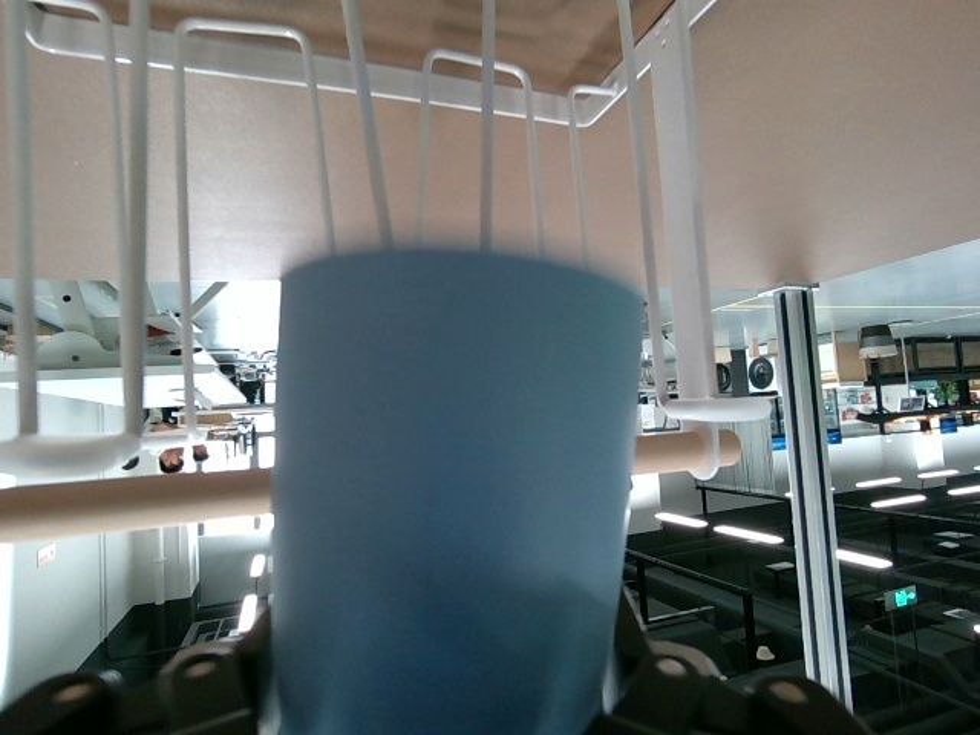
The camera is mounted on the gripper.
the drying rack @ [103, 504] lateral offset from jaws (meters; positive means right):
-0.09
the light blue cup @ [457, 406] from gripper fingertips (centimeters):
9
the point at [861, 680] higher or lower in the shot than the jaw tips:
lower
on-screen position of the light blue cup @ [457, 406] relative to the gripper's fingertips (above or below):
above
